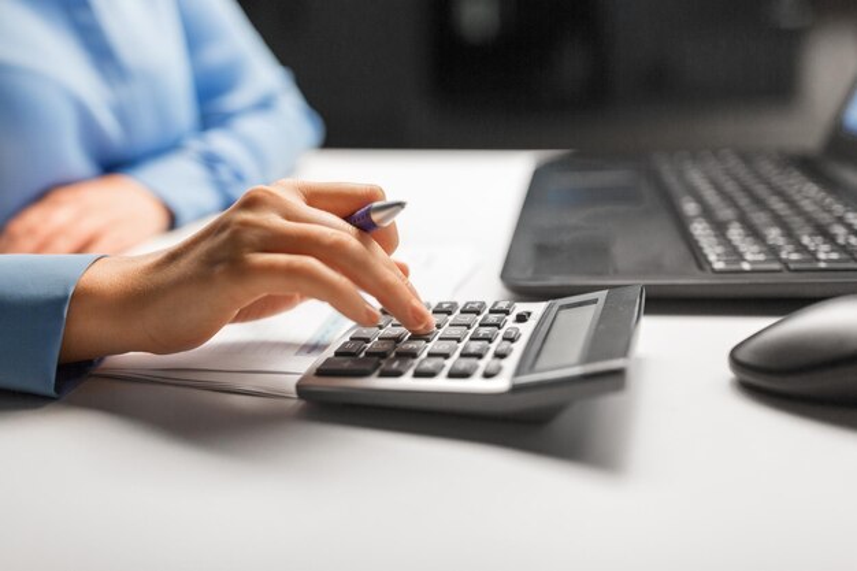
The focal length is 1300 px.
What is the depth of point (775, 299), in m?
0.68
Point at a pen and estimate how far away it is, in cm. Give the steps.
Pixel: (377, 215)
Endpoints: (349, 223), (407, 203)
Span in the image = √((407 − 349)² + (223 − 203)²) = 61 px
Real span ≈ 3.0 cm
Depth = focal length × real span ÷ span in the image = 1300 × 3.0 ÷ 61 = 63.9 cm
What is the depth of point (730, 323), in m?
0.67
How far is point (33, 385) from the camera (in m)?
0.62
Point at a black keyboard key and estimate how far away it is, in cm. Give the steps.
Pixel: (746, 266)
Endpoints: (712, 267), (783, 267)
Span in the image = 783 − 712 = 71 px
Real span ≈ 3.7 cm
Depth = focal length × real span ÷ span in the image = 1300 × 3.7 ÷ 71 = 67.7 cm
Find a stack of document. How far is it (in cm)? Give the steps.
Pixel: (279, 340)
Endpoints: (96, 375), (474, 269)
Span in the image = √((474 − 96)² + (375 − 269)²) = 393 px
Real span ≈ 19.8 cm
Depth = focal length × real span ÷ span in the image = 1300 × 19.8 ÷ 393 = 65.5 cm
